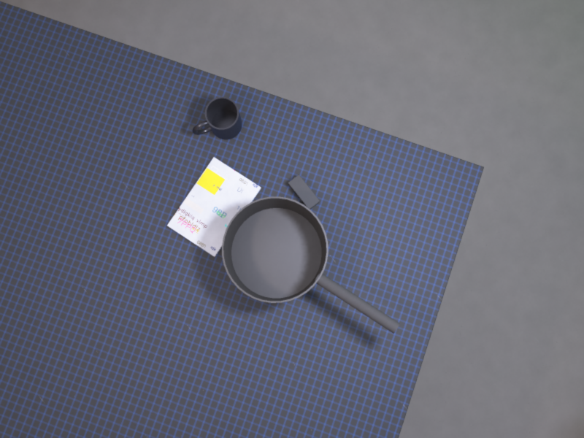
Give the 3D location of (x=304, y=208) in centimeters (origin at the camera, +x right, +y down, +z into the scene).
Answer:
(2.4, -2.0, 103.1)

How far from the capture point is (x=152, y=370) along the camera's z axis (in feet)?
3.599

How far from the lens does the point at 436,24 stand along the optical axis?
196.2 cm

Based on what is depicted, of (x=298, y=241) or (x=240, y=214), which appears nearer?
(x=240, y=214)

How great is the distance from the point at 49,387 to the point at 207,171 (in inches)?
21.35

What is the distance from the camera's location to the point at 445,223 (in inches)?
44.71

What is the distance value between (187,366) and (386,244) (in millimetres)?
479

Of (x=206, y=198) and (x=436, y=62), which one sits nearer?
(x=206, y=198)

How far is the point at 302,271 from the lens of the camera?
1.118m

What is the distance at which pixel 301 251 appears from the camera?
1123 mm

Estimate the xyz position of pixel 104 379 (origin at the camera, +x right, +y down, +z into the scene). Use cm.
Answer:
(-38.1, 32.5, 109.5)

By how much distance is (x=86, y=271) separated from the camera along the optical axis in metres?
1.121

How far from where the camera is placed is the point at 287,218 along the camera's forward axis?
44.56 inches

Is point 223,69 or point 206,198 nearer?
point 206,198

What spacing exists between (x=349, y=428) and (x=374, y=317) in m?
0.267

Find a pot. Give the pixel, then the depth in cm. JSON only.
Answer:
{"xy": [284, 255], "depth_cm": 112.2}

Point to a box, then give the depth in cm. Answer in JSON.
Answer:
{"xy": [304, 192], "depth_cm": 112.0}

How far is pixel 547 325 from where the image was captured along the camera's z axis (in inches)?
72.08

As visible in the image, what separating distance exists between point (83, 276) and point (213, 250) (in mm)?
276
